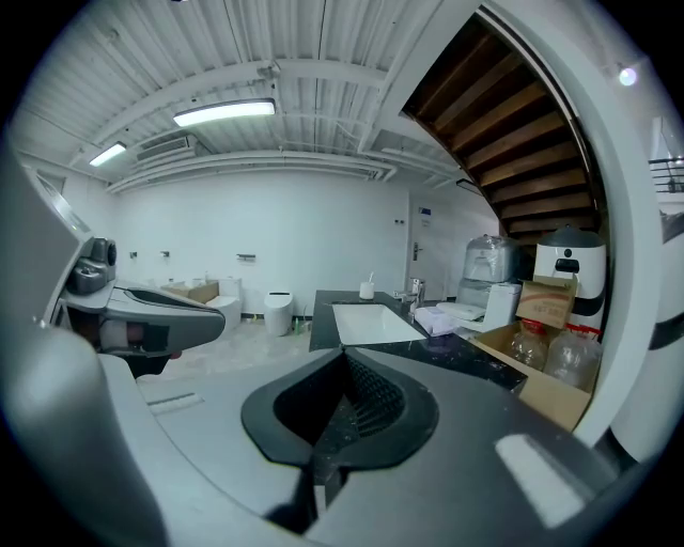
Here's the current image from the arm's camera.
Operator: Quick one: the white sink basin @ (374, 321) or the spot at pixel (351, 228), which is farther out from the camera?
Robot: Comparing the white sink basin @ (374, 321) and the spot at pixel (351, 228), the more distant object is the spot at pixel (351, 228).
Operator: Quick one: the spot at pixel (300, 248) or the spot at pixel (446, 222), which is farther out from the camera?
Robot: Comparing the spot at pixel (300, 248) and the spot at pixel (446, 222), the more distant object is the spot at pixel (446, 222).
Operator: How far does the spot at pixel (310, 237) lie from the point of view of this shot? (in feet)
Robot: The estimated depth of the spot at pixel (310, 237) from the camera is 8.6 feet.
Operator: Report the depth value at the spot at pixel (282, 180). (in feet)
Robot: The camera is separated from the spot at pixel (282, 180) by 8.1 feet.
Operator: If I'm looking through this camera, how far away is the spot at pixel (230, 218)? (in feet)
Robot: From where the picture was taken, the spot at pixel (230, 218) is about 7.7 feet away.
